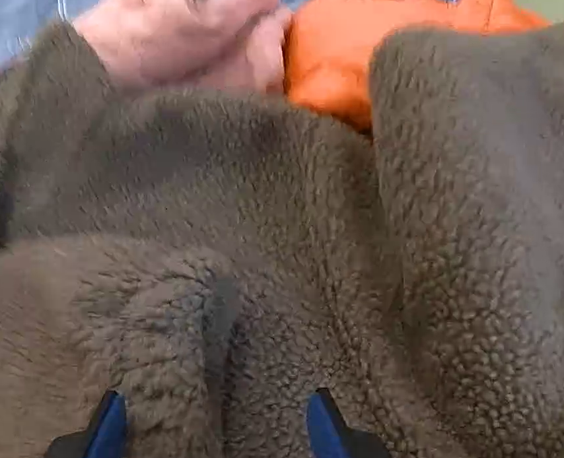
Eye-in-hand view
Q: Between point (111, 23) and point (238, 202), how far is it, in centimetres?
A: 15.7
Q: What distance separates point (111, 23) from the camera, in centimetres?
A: 23.3
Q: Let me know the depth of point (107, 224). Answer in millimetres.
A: 209
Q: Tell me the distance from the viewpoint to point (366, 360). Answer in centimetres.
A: 15.9
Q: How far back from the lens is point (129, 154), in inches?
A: 8.5
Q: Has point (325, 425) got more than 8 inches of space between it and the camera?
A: No
